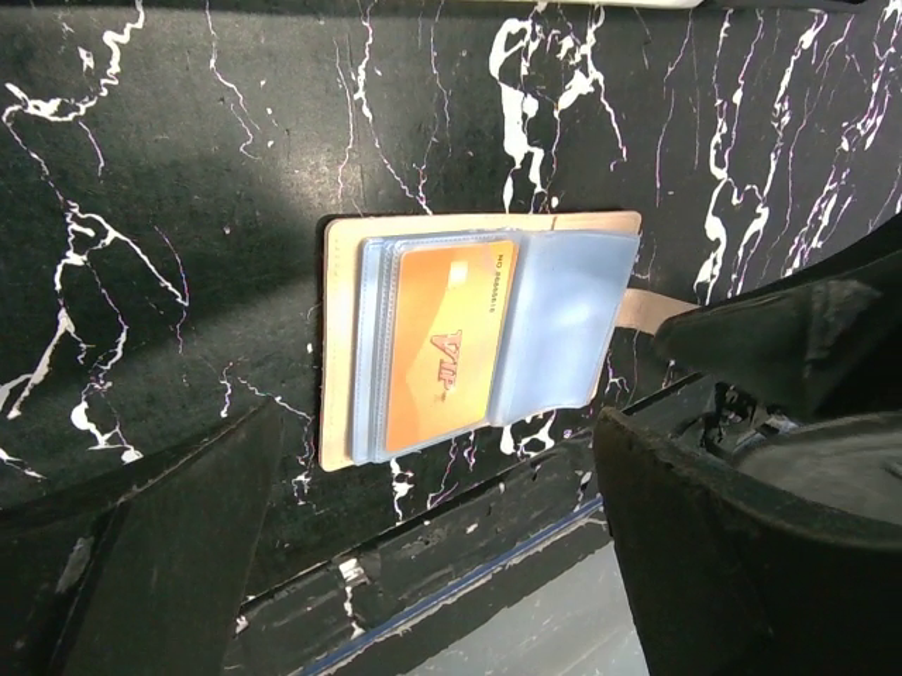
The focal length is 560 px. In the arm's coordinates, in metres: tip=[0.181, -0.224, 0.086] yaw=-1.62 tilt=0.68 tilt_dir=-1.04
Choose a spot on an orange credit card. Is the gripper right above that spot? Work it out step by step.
Orange credit card: at (448, 342)
Going straight down, the gripper lands at: (336, 320)
Gap right in the image ≈ 0.044 m
Gap up in the image ≈ -0.020 m
Image right, in the arm's axes = (cos(yaw), sin(yaw)) = (cos(-1.62), sin(-1.62)) = (-0.049, -0.999)
Image up, in the arm's axes = (-sin(yaw), cos(yaw)) = (0.999, -0.049)
Move = gap right · image right + gap up · image up = 0.044 · (-0.049, -0.999) + (-0.020) · (0.999, -0.049) = (-0.022, -0.043) m
Goal = tip + move = (0.181, -0.224) + (-0.022, -0.043) = (0.159, -0.267) m
Length of the move = √((-0.022)² + (-0.043)²) = 0.048 m
Lined up (within 0.02 m)? 0.048 ≥ 0.02, so no
